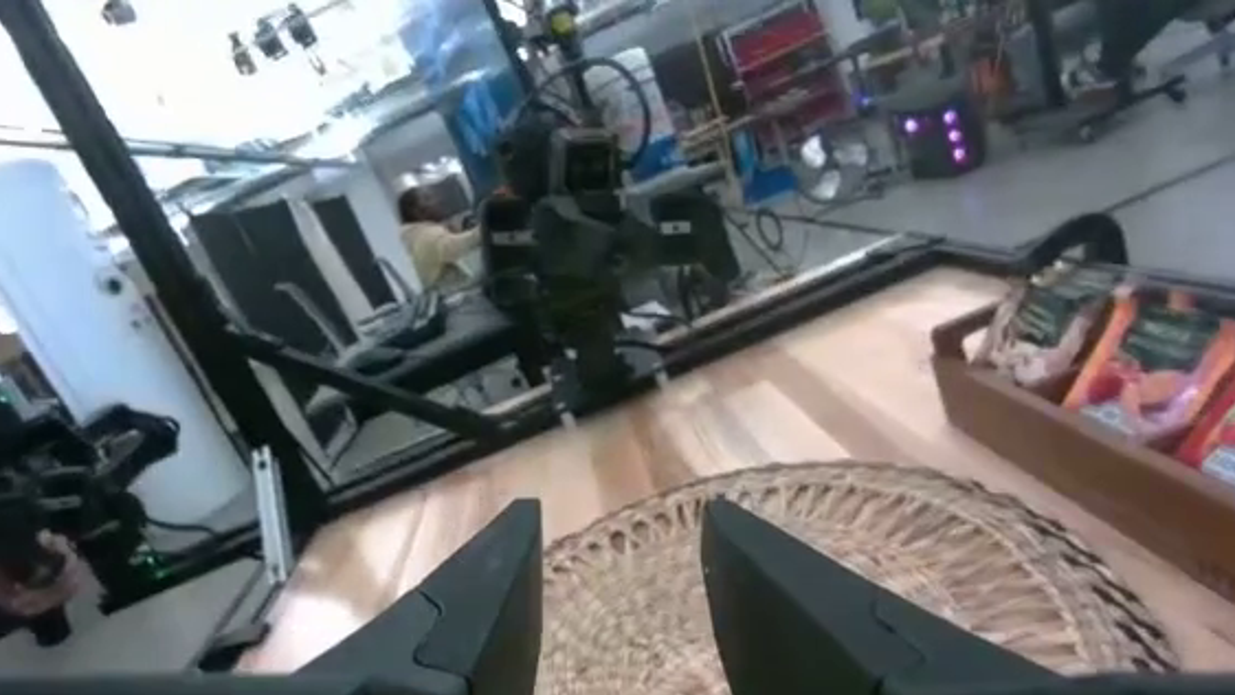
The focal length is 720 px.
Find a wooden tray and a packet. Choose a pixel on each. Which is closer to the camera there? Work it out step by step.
Wooden tray: at (1189, 515), depth ≈ 28.3 cm
Packet: at (1163, 355), depth ≈ 32.6 cm
Comparison: 28.3 < 32.6
Closer: wooden tray
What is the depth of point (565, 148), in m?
0.591
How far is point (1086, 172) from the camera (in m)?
3.297
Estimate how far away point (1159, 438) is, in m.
0.305
